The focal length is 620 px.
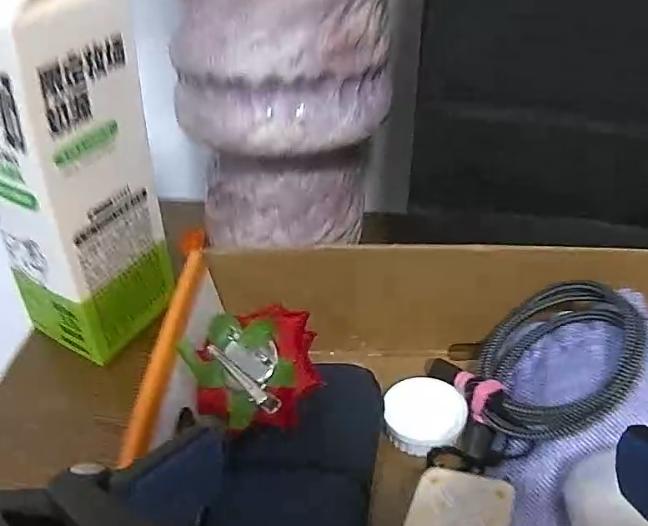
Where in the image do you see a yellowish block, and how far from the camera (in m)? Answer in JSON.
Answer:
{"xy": [457, 525], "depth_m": 0.221}

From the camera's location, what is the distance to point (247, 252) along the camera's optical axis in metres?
0.31

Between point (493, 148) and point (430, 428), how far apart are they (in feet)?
0.51

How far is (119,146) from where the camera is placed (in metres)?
0.30

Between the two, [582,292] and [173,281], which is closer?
[582,292]

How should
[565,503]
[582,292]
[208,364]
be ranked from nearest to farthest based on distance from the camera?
[565,503]
[208,364]
[582,292]

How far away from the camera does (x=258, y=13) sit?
0.958 feet

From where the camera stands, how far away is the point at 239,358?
0.26 metres

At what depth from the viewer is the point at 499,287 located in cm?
31.7

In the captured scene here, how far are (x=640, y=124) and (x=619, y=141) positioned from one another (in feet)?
0.05

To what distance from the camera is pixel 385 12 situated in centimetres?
33.2

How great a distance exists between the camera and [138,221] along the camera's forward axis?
334mm

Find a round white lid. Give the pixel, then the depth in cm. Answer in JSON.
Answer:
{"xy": [425, 413], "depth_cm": 28.8}

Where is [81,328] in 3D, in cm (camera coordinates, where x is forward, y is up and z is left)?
(32.7, -3.5, 13.6)

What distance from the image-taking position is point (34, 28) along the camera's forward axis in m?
0.23

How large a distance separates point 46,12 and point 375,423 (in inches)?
9.19

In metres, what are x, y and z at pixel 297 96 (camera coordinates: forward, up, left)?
(0.319, 0.087, 0.015)

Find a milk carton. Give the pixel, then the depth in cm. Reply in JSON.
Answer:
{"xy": [52, 154], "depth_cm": 26.8}

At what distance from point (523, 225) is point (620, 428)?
0.472 ft

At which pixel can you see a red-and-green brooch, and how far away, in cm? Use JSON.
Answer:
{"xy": [253, 379], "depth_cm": 25.3}

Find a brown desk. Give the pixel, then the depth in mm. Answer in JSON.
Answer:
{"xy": [44, 413], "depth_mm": 315}

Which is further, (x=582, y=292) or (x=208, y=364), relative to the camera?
(x=582, y=292)

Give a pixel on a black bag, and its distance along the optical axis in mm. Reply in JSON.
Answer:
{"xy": [645, 12], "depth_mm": 269}
